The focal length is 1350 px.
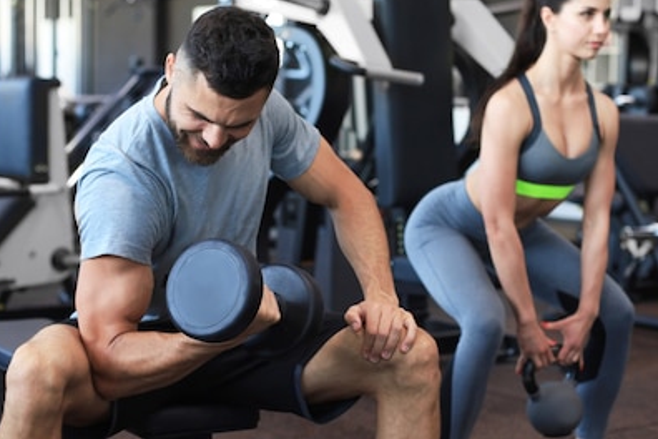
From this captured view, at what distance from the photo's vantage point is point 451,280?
270 centimetres

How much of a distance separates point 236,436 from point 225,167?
1517mm

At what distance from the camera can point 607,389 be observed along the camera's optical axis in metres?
2.77

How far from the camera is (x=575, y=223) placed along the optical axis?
29.1ft

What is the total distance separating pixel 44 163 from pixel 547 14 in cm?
210

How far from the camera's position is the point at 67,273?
4428 mm

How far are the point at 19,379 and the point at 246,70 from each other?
0.51 meters

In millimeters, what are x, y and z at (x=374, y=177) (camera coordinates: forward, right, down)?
(4551, 155, -143)

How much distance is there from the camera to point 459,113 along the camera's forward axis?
354 inches

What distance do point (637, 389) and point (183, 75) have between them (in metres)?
2.53

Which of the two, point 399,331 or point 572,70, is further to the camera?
point 572,70

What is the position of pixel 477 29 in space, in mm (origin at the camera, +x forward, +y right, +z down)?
(4429, 491, -629)

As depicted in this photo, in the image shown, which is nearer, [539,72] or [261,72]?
[261,72]

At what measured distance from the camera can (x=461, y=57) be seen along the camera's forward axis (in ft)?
14.8

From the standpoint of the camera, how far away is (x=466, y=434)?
266cm

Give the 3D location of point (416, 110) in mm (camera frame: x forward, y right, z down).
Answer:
(4134, 269, -335)

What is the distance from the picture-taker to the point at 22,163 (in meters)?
4.35

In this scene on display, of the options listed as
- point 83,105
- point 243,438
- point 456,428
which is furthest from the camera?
point 83,105

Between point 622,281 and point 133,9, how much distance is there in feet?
33.4

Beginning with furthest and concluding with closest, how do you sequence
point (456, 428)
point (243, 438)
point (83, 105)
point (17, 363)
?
point (83, 105) > point (243, 438) > point (456, 428) > point (17, 363)

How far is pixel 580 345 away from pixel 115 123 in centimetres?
109

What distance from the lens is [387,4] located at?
13.7 feet
